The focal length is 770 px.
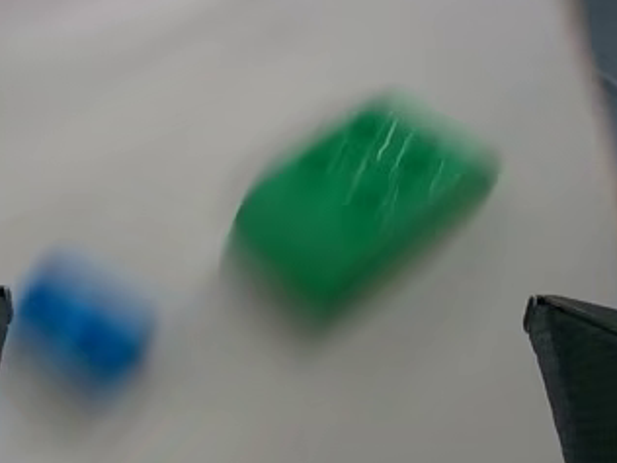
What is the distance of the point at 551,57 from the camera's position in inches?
8.79

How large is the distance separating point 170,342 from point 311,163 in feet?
0.173

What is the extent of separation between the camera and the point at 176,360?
0.540 feet

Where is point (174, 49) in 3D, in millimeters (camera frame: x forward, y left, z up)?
(233, 41, 55)

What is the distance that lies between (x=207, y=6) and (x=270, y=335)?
0.414 ft

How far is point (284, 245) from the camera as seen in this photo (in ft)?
0.569

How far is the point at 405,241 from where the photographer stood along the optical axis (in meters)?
0.175

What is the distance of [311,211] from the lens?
0.573ft

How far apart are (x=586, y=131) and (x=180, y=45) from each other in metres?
0.117

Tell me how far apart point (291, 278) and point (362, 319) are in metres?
0.018

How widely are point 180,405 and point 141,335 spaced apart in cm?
1.8

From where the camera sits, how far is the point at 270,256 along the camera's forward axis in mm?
174

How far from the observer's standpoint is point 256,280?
0.180 m

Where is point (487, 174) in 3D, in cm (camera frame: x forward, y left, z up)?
(18.7, -4.1, 1.3)

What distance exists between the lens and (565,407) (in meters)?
0.095

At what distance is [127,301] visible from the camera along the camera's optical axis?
17.5 cm

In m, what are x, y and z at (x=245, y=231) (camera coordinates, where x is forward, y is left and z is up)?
(0.178, 0.015, 0.000)
